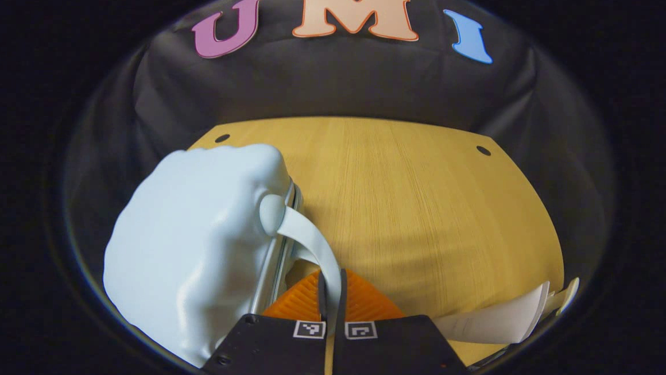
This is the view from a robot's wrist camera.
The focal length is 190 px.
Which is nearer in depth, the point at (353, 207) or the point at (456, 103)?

the point at (353, 207)

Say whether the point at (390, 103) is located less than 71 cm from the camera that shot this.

yes

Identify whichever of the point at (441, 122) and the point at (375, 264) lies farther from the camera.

the point at (441, 122)

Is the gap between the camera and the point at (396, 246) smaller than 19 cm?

no

